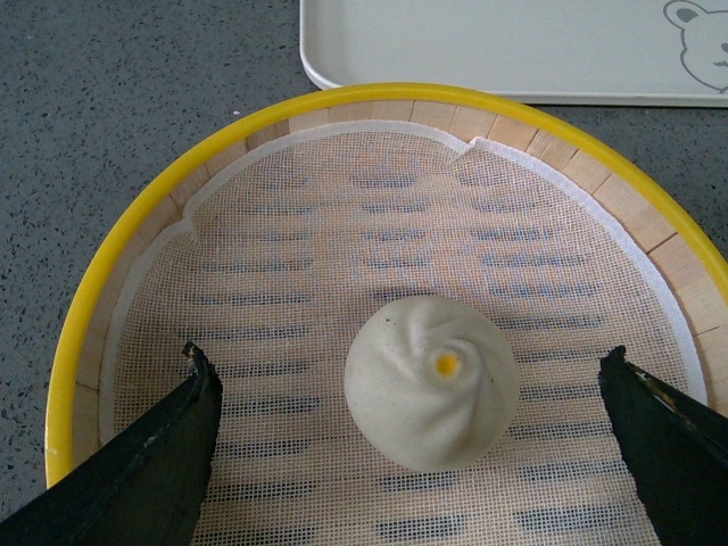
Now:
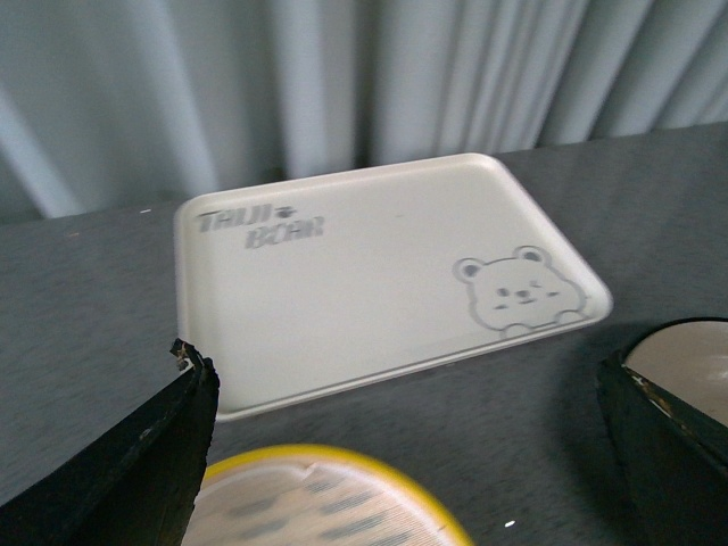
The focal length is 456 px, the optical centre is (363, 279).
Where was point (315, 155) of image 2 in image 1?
out of view
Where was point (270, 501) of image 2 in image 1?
[406, 179]
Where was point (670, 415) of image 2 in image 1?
on the gripper
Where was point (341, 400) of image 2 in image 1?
hidden
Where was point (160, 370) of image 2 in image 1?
[267, 38]
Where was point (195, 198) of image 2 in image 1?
out of view
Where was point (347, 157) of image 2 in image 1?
out of view
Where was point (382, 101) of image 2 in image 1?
out of view
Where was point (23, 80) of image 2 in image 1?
out of view
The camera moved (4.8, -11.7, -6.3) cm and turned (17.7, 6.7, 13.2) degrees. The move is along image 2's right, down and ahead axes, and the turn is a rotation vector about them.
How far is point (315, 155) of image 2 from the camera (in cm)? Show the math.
Match in image 1: out of view, so can't triangulate
Estimated depth ≈ 56.2 cm
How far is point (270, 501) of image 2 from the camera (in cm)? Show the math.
Match in image 1: (406, 179)
Lens distortion: small
Corrected for the turn = (406, 179) rotated by (-17.7, -6.7, -13.2) degrees = (345, 320)
Parallax in y = 320 − 501 = -181 px
Pixels from centre = 320 − 279 = 41 px
Depth = (focal length × move down − pixels from centre × move ahead) ÷ parallax = (456 × (-11.7) − 41 × (-6.3)) ÷ (-181) = (-5335.2 − (-258.3)) ÷ (-181) = -5076.9 ÷ (-181) = 28.0 cm
